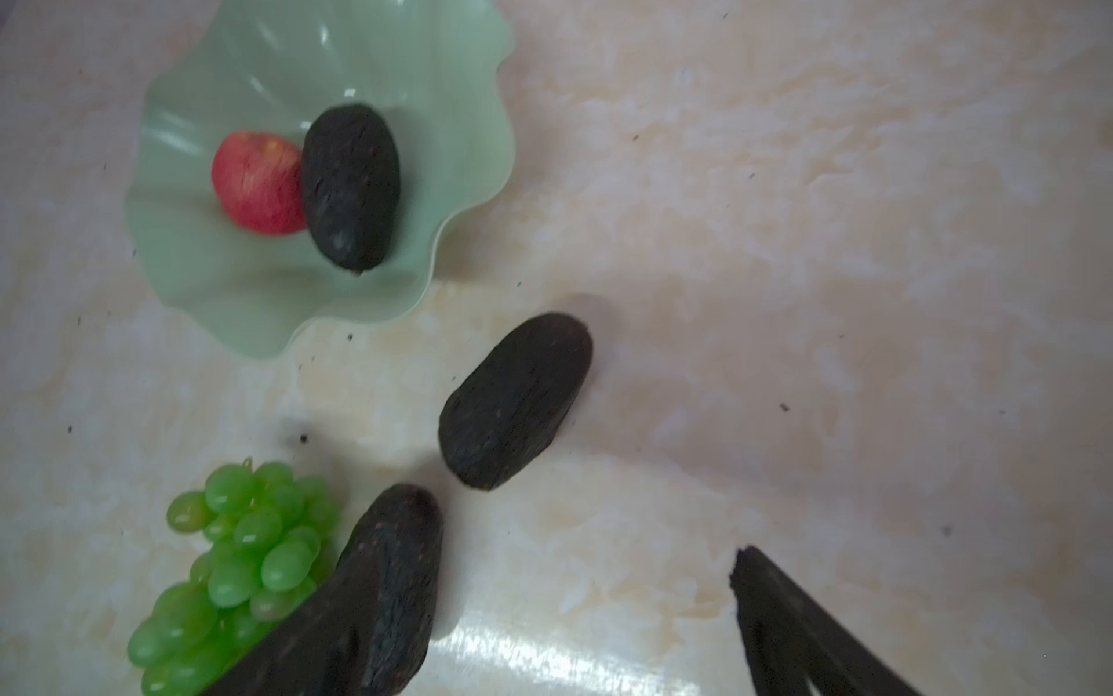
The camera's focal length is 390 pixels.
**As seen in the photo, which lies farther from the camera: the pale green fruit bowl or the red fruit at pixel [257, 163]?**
The pale green fruit bowl

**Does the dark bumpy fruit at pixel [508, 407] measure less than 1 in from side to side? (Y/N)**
N

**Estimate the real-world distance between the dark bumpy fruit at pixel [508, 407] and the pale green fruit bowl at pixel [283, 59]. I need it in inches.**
10.3 in

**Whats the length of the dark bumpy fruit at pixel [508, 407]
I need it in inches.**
3.5 in

